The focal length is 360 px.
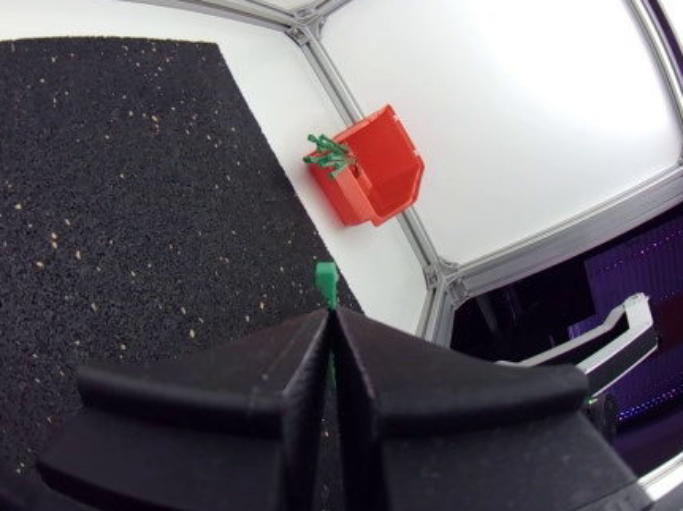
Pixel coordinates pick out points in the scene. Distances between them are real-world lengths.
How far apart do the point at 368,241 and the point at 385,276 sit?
72mm

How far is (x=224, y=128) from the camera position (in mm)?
389

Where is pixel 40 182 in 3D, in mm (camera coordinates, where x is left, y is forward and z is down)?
(216, 187, -46)

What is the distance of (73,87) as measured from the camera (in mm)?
223

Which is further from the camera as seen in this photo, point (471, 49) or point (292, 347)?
point (471, 49)

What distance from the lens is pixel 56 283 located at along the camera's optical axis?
0.605 feet

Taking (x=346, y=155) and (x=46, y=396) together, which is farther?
(x=346, y=155)

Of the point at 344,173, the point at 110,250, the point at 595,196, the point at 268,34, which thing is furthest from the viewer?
the point at 595,196

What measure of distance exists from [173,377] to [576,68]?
85.4 cm

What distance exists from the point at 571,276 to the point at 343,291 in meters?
1.767

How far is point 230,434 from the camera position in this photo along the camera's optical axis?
3.8cm

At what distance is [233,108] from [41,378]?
378mm

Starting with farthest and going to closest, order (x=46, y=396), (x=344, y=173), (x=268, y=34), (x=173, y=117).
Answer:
(x=268, y=34) > (x=344, y=173) > (x=173, y=117) > (x=46, y=396)

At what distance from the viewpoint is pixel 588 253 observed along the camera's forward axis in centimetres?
225.7

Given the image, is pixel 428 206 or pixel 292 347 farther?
pixel 428 206

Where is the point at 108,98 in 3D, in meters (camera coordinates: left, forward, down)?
(0.214, 0.256, -0.139)

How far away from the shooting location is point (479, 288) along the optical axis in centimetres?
81.8

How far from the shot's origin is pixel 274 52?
605 millimetres

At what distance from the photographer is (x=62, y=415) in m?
0.158

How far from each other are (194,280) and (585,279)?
6.696 feet

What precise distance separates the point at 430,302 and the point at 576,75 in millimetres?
606

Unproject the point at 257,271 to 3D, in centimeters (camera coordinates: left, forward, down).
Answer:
(8.6, 36.3, 1.7)

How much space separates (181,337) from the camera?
261 mm
